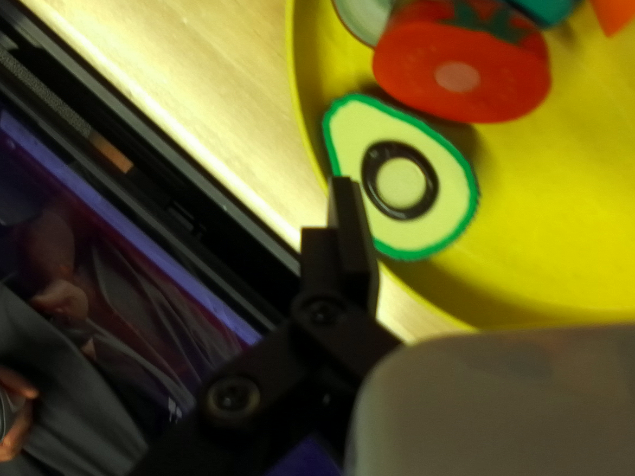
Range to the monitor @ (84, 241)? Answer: ~28.8 centimetres
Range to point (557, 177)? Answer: ~23.5 centimetres
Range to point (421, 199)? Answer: ~21.8 centimetres
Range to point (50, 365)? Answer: ~57.5 centimetres
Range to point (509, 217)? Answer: ~24.3 centimetres
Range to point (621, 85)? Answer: ~22.0 centimetres
